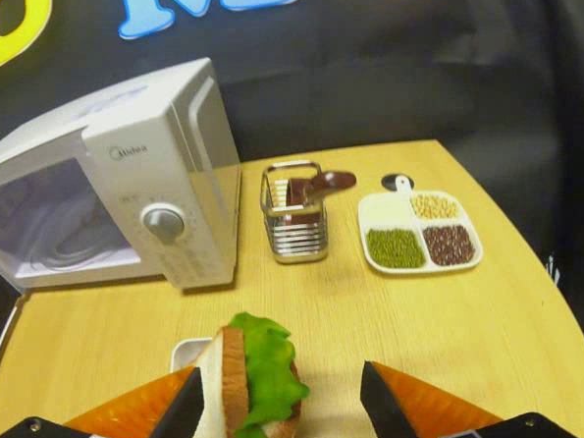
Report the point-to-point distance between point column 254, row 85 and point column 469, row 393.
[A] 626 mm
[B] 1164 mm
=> A
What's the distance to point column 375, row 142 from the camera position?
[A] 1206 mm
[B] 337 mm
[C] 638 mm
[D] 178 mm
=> C
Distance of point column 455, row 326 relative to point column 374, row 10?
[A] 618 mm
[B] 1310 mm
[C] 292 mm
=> A
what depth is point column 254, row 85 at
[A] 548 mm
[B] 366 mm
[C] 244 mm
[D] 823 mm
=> A
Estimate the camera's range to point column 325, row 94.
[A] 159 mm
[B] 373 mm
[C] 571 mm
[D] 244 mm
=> C
